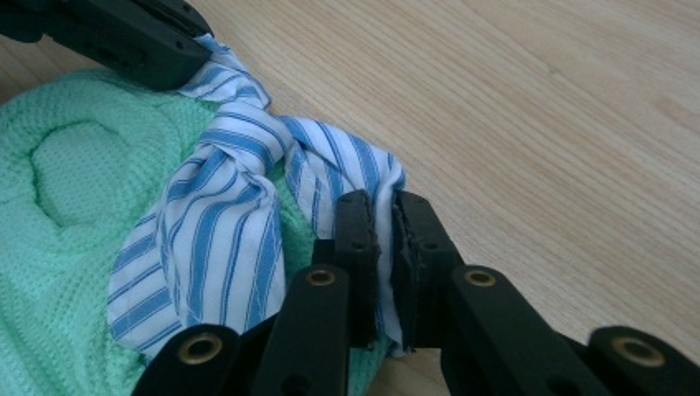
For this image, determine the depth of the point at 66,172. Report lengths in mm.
about 105 mm
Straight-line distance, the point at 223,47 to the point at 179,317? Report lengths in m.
about 0.091 m
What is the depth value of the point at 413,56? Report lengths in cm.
about 13.6 cm
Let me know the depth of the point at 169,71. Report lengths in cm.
about 10.4 cm
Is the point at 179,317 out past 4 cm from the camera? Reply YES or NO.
YES
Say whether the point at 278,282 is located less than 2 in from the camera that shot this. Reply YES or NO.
NO
